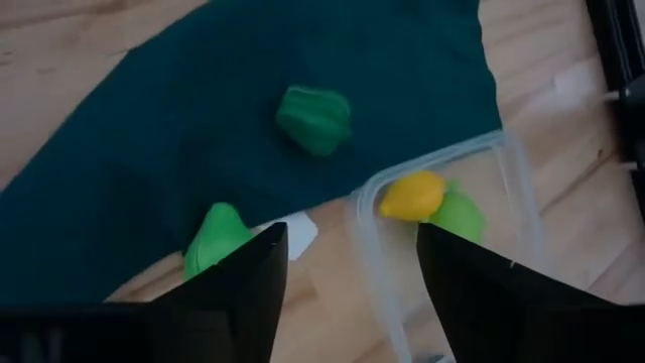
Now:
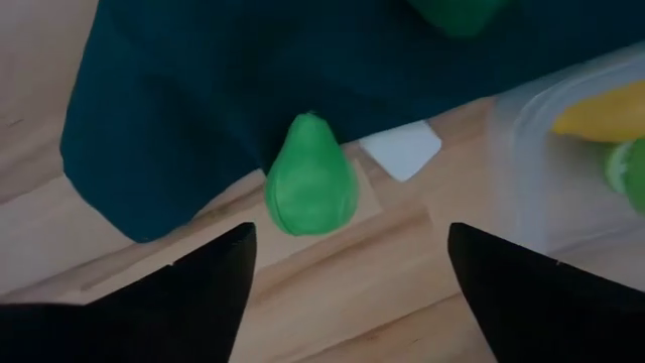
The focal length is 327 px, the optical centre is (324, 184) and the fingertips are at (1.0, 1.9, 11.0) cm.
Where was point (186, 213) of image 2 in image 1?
[103, 291]
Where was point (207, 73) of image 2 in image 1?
[155, 165]
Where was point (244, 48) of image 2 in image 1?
[184, 152]
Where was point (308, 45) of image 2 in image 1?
[227, 156]
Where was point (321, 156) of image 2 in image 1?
[235, 231]
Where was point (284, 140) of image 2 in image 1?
[202, 224]
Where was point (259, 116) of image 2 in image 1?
[186, 203]
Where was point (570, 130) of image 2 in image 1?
[392, 212]
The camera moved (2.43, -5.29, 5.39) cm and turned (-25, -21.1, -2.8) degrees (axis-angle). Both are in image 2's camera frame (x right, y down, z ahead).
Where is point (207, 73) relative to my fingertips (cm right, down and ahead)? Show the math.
Same point in image 1: (155, 165)
Lens distortion: small
Without the rotation = (155, 165) rotated by (25, 21.1, 2.8) degrees = (283, 12)
Disparity in x = 283 - 207 = 76 px
Pixels from centre = 283 - 324 = -41 px
Depth = (focal length · move right - pixels from centre · move ahead) / disparity = (327 · 2.43 - (-41) · 5.39) / 76 = (794.61 - (-220.99)) / 76 = 1015.6 / 76 = 13.4 cm
Right of the camera = (x - centre x) · depth / focal length = (207 - 324) · 13.4 / 327 = -4.8 cm
Down from the camera = (y - centre y) · depth / focal length = (73 - 184) · 13.4 / 327 = -4.5 cm
Offset = (right, down, depth) - fingertips = (-4.8, -4.5, 13.4) - (1.0, 1.9, 11.0) = (-5.8, -6.4, 2.4) cm
Between the fingers? no
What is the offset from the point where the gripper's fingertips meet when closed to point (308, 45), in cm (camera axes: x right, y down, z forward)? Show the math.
Same point in image 1: (227, 156)
Lens distortion: small
Without the rotation = (227, 156) rotated by (25, 21.1, 2.8) degrees = (353, -3)
Disparity in y = -3 - 45 = -48 px
Pixels from centre = -3 - 184 = -187 px
Depth = (focal length · move down - pixels from centre · move ahead) / disparity = (327 · (-5.29) - (-187) · 5.39) / (-48) = (-1729.83 - (-1007.93)) / (-48) = -721.9 / (-48) = 15.0 cm
Right of the camera = (x - centre x) · depth / focal length = (308 - 324) · 15.0 / 327 = -0.7 cm
Down from the camera = (y - centre y) · depth / focal length = (45 - 184) · 15.0 / 327 = -6.4 cm
Offset = (right, down, depth) - fingertips = (-0.7, -6.4, 15.0) - (1.0, 1.9, 11.0) = (-1.7, -8.3, 4.0) cm
Between the fingers? no
